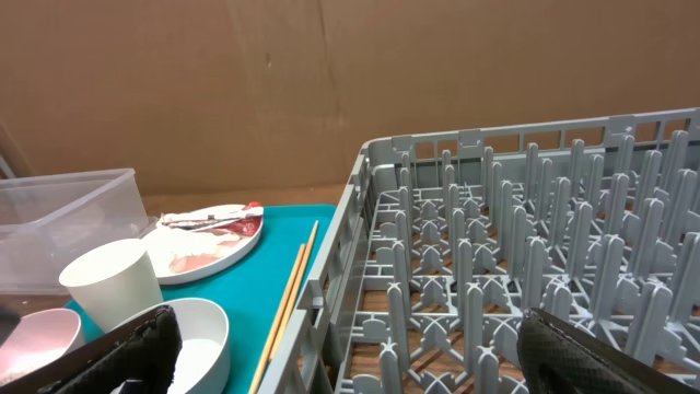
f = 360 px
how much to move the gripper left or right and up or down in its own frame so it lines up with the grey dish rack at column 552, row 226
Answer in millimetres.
215 millimetres to the right, 112 millimetres down
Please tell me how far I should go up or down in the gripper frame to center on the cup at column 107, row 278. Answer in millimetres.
130 millimetres down
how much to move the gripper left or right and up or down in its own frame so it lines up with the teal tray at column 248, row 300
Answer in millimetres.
111 millimetres to the left, 198 millimetres down
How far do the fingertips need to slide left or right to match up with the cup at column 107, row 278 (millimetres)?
218 millimetres to the left
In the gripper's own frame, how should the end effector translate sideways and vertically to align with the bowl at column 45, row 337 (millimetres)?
301 millimetres to the left, 202 millimetres down
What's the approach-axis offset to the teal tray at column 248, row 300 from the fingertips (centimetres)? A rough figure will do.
24 centimetres
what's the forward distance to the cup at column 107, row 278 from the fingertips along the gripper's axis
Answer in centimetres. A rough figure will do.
19 centimetres
